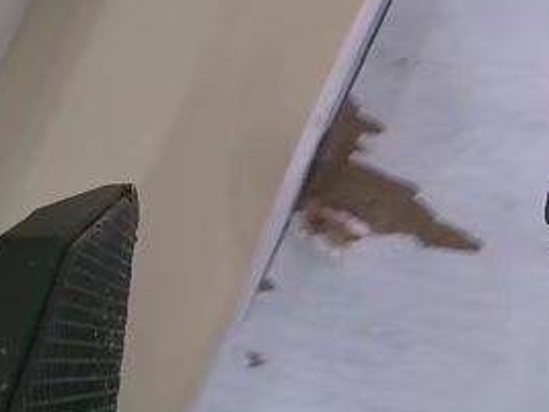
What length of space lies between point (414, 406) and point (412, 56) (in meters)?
0.07

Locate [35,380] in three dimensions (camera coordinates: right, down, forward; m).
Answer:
(-0.019, 0.014, 0.066)

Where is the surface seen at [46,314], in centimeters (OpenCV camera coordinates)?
(-2.0, 0.9, 7.0)

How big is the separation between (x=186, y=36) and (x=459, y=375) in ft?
0.26

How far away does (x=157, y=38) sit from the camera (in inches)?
5.67

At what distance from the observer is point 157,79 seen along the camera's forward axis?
145 millimetres

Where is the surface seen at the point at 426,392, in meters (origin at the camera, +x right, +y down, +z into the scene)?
(0.028, 0.034, 0.153)

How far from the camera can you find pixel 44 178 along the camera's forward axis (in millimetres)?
144

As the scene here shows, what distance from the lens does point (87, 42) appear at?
14.3cm

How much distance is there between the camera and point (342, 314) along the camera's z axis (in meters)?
0.15

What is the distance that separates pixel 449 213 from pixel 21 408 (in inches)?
4.03

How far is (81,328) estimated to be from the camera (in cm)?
7.8

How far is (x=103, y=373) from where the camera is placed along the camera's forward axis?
0.09 metres

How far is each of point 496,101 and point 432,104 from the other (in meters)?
0.01

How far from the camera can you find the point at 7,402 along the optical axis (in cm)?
6.2

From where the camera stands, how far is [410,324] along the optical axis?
0.15 meters
